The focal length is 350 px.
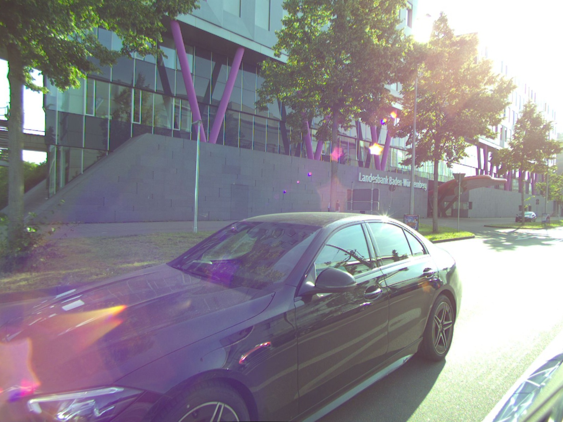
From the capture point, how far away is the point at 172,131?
892 inches

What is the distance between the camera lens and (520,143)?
3352 cm

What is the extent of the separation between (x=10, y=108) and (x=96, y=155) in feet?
60.7

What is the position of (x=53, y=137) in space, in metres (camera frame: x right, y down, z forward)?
(-12.42, -3.85, 18.11)

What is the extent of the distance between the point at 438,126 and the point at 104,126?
18.7 metres

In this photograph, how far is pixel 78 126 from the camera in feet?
62.0

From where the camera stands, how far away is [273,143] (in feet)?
94.0

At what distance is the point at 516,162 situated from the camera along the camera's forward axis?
35095 millimetres

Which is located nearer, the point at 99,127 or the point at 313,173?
the point at 99,127

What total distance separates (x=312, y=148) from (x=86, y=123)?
858 inches

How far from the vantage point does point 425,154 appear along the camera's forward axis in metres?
20.9

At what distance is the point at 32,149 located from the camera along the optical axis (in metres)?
34.9

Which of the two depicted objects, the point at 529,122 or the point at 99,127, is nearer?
the point at 99,127

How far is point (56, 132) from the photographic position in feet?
59.5

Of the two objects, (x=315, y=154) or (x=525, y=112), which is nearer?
(x=315, y=154)

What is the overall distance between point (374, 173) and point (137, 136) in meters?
24.3

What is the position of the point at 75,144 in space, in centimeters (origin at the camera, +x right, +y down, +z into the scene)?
(-1160, -358, 1882)

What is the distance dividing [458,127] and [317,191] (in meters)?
12.1

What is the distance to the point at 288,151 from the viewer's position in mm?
29722

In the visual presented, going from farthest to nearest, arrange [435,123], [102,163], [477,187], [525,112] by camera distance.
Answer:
[477,187]
[525,112]
[435,123]
[102,163]

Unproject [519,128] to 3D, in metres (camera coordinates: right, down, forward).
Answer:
(22.73, -7.64, 35.29)

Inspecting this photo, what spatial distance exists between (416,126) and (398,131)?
98 centimetres

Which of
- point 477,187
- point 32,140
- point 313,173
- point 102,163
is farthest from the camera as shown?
point 477,187
